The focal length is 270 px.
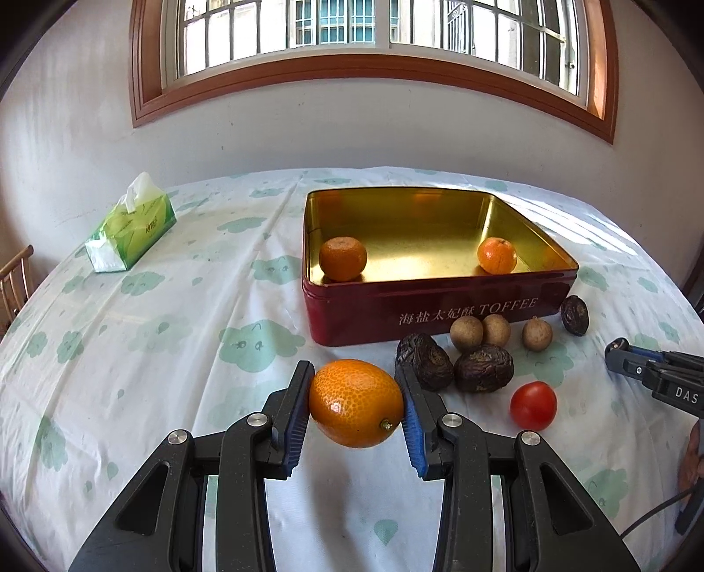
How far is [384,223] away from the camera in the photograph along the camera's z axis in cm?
32.0

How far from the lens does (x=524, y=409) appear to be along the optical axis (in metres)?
0.12

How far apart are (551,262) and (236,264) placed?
320 millimetres

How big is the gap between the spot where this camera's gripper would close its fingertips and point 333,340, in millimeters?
53

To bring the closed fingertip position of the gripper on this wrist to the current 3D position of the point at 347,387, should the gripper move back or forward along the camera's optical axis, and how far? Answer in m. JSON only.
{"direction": "back", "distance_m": 0.037}

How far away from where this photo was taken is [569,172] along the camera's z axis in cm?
56.9

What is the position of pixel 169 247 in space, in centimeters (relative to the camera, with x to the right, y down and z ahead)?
(-24.7, -6.8, 29.7)

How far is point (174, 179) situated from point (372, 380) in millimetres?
884

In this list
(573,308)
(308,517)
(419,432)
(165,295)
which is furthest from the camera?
(165,295)

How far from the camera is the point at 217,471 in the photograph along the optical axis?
0.210ft

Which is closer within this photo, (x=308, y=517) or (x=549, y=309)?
(x=308, y=517)

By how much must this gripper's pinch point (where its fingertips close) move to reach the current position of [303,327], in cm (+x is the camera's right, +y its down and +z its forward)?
(-3.7, -1.4, 6.7)

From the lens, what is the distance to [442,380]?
13.9 cm

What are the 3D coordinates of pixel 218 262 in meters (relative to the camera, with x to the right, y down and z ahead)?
(-0.146, -0.039, 0.265)

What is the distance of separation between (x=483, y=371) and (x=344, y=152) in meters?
0.64

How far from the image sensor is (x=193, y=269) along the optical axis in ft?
0.84

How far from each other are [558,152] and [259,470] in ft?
3.03

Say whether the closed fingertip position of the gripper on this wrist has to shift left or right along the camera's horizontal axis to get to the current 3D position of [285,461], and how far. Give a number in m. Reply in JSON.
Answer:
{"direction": "left", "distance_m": 0.020}

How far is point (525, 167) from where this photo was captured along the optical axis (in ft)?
1.94

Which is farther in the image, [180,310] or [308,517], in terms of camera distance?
[180,310]

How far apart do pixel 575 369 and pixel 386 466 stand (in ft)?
0.55

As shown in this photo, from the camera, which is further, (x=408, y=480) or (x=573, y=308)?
(x=573, y=308)

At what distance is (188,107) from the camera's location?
1.668 feet

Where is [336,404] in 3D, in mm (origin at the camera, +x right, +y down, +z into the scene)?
(-6, 38, 92)

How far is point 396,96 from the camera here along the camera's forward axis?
51.6cm

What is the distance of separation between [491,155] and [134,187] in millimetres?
783

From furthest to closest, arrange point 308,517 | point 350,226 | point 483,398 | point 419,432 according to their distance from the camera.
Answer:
1. point 350,226
2. point 483,398
3. point 308,517
4. point 419,432
